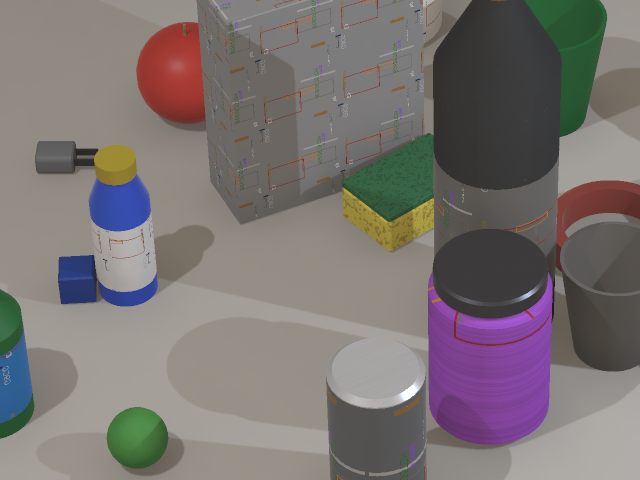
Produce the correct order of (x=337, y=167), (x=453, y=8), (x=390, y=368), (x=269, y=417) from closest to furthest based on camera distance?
(x=390, y=368) → (x=269, y=417) → (x=337, y=167) → (x=453, y=8)

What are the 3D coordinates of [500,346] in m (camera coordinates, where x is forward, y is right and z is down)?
(1.886, 0.122, 0.072)

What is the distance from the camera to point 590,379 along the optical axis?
2002 mm

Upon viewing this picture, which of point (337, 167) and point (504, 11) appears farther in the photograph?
point (337, 167)

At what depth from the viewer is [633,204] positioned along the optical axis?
6.970 ft

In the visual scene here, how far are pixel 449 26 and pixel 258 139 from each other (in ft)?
0.96

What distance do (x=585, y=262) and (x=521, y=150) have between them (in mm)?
142

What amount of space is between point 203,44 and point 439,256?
292mm

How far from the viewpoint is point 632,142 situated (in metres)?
2.20

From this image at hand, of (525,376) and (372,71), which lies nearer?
(525,376)

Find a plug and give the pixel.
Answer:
(61, 157)

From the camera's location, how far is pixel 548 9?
220.9 centimetres

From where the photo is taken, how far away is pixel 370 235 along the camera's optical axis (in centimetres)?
212.1

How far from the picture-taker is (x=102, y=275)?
2.06 metres

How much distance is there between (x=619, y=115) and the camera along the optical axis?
87.58 inches

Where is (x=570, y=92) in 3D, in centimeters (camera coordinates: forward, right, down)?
(217.1, 19.5, -11.5)

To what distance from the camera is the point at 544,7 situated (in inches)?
86.91

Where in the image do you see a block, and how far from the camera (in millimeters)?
(77, 279), 2062 millimeters

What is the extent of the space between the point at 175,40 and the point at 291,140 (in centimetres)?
14.9
